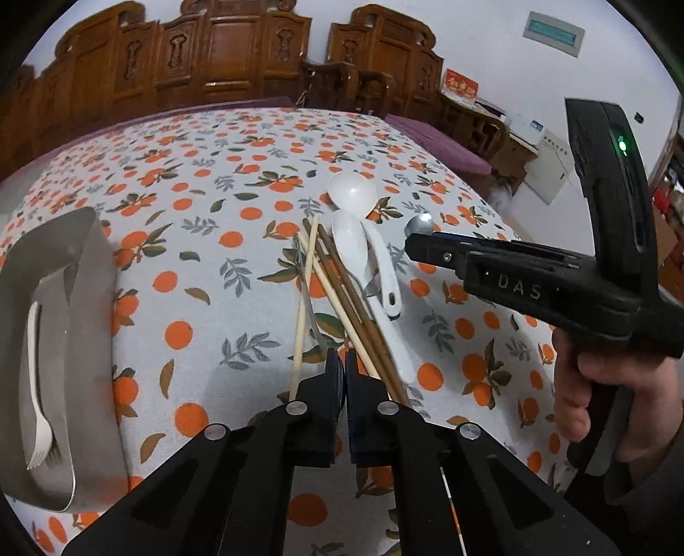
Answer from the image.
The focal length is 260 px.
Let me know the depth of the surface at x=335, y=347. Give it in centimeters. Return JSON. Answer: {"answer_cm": 17.1}
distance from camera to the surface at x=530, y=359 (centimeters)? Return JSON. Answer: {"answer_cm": 20.2}
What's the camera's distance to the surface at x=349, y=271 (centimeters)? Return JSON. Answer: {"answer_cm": 21.3}
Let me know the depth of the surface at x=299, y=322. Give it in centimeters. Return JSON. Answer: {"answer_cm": 17.6}
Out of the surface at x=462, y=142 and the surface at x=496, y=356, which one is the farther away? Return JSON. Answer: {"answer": "surface at x=462, y=142"}
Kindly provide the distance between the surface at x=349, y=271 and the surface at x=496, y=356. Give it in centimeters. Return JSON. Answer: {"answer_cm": 14.9}
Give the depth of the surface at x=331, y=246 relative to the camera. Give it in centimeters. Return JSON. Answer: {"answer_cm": 22.5}
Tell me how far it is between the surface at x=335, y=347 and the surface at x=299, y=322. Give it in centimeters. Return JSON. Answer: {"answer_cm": 3.0}
